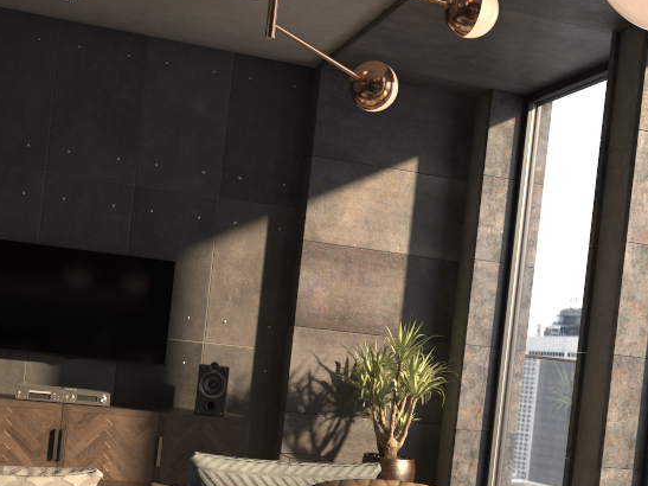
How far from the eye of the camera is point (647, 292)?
556 cm

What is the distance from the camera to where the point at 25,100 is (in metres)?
7.09

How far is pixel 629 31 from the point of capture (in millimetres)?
5901

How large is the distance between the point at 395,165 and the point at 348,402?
1.74m

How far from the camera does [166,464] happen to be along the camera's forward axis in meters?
6.67

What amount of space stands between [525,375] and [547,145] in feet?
5.16

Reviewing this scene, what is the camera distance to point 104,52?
7263mm

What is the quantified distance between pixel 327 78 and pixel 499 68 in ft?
4.05

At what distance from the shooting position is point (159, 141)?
24.0 feet

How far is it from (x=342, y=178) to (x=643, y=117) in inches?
96.2

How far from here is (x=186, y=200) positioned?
735 centimetres

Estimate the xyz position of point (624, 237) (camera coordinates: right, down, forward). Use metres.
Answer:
(1.60, -0.03, 5.56)

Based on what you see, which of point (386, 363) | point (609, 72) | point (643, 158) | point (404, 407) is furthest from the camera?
point (404, 407)

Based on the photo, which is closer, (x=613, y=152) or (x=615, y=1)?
(x=615, y=1)

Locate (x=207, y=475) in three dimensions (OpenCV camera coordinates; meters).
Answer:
(-0.30, 0.61, 2.69)

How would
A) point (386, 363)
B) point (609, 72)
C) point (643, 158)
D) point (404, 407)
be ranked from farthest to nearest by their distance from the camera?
1. point (404, 407)
2. point (386, 363)
3. point (609, 72)
4. point (643, 158)

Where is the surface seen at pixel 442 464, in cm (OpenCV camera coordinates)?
(86, 160, 747)

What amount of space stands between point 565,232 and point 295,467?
440 centimetres

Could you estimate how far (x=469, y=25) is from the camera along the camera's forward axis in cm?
371

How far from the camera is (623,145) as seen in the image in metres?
5.77

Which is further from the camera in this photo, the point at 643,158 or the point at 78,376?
the point at 78,376

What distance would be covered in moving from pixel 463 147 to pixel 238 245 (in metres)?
1.80
